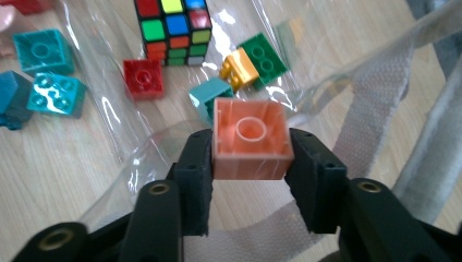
Looking from the camera, should the label 'the green brick located at (264, 51) is on the right of the red brick located at (142, 76)' be rejected? no
Suppose a toy car drives from the red brick located at (142, 76) straight to the photo's right side. Does it have to cross the middle of the photo? yes
